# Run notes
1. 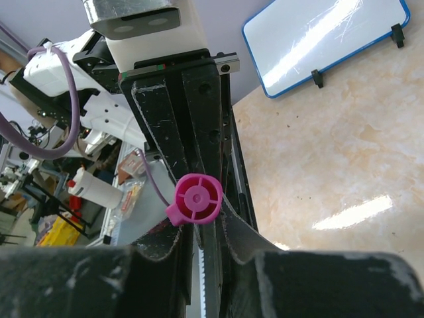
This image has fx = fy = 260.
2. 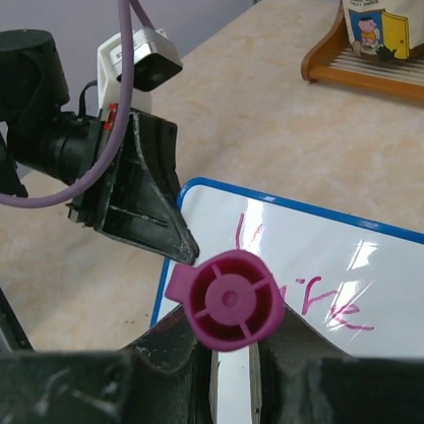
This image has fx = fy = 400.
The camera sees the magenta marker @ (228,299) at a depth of seven centimetres.
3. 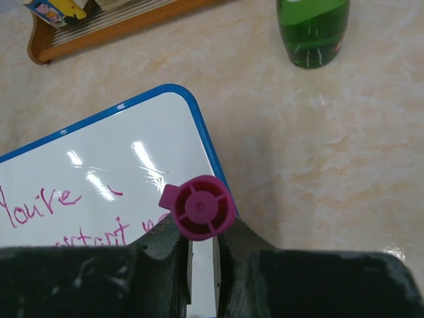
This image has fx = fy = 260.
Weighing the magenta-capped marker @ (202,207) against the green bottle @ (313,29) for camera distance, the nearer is the magenta-capped marker.
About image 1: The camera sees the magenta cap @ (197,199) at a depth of nine centimetres.
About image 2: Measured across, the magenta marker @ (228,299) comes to two centimetres.
